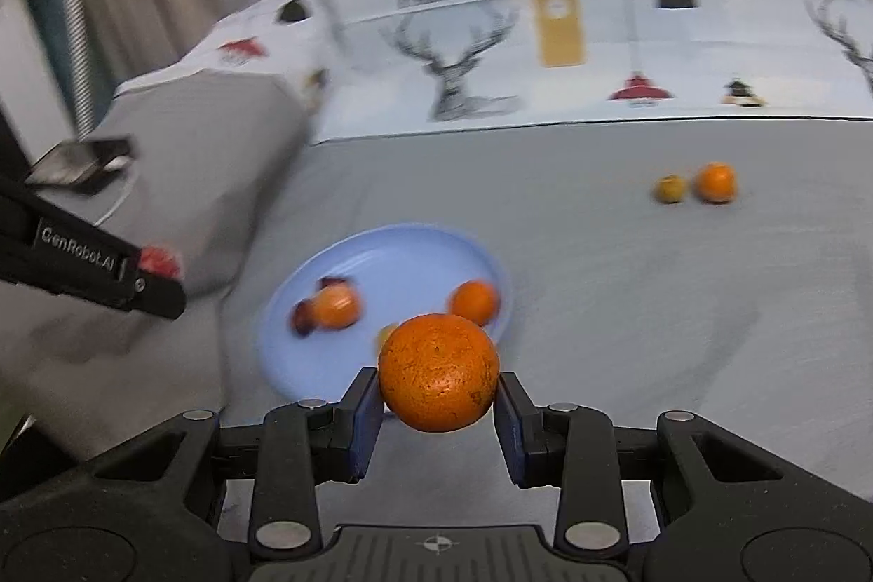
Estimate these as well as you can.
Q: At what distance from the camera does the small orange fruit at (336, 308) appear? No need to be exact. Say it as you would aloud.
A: forty-one centimetres
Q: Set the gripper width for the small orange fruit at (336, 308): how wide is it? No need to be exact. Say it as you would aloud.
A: four centimetres
